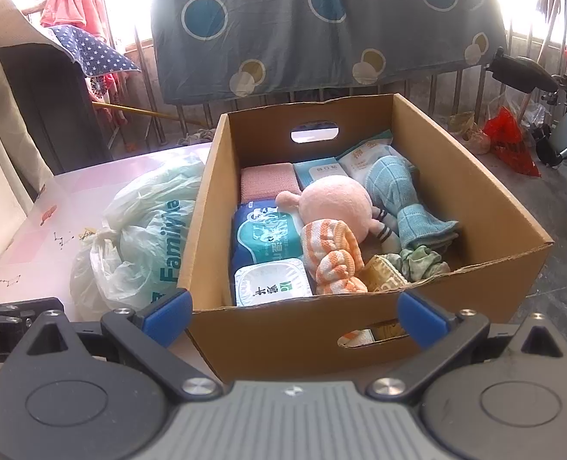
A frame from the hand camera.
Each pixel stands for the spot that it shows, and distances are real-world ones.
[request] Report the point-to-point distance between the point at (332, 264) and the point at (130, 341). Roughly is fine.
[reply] 9 in.
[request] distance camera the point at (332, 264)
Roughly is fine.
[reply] 11 in.
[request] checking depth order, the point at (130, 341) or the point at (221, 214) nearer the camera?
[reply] The point at (130, 341).
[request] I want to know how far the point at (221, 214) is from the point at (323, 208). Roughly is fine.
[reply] 4 in.
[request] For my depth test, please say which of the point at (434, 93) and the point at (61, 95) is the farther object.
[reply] The point at (434, 93).
